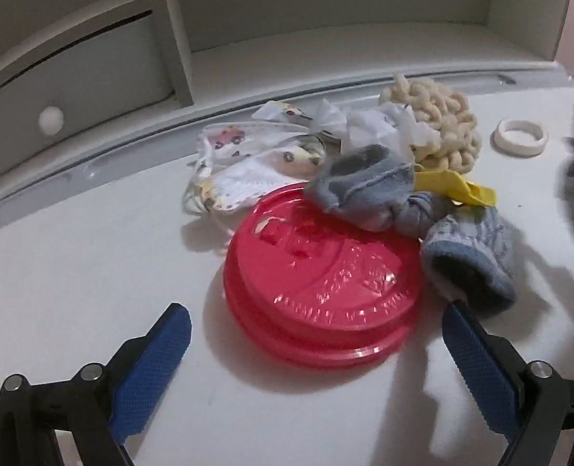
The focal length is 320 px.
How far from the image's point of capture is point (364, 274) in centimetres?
10.9

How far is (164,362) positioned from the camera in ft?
0.303

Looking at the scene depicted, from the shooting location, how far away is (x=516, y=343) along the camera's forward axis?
11.0 centimetres

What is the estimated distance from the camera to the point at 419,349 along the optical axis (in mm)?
118

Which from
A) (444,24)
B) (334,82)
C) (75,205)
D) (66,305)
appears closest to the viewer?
(66,305)

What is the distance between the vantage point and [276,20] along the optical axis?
328mm

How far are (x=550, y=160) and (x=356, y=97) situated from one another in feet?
0.541

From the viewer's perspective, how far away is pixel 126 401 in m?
0.067

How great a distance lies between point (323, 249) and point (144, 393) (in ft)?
0.257

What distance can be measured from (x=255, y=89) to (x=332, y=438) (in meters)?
0.252

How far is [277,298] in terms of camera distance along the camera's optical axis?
104mm

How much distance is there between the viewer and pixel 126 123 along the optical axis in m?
0.241

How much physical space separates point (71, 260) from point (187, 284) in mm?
87

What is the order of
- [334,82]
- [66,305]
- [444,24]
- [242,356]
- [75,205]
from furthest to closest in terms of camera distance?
1. [444,24]
2. [334,82]
3. [75,205]
4. [66,305]
5. [242,356]

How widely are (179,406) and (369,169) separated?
12.2cm

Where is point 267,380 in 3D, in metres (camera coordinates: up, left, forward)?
(-0.059, 0.008, 0.119)

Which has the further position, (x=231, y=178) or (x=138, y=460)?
(x=231, y=178)

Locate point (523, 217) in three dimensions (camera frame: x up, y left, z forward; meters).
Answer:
(0.007, -0.137, 0.149)

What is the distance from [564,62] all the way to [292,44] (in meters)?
0.435

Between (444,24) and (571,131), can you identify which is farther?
(444,24)

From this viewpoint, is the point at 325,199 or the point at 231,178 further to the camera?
the point at 231,178

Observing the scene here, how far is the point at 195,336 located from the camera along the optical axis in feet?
0.434

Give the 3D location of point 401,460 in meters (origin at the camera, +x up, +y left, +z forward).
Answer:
(-0.087, -0.041, 0.092)
